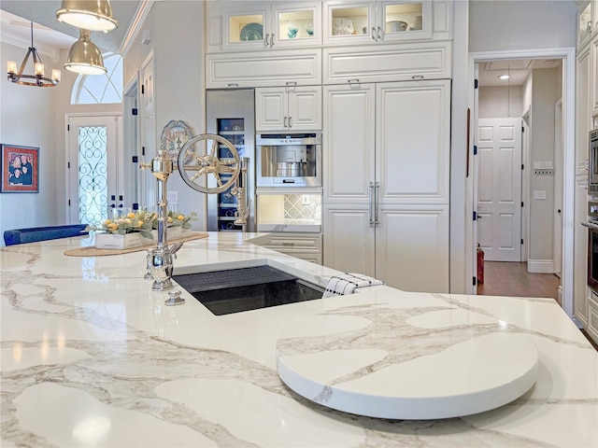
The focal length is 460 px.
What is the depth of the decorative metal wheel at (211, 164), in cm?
165.3
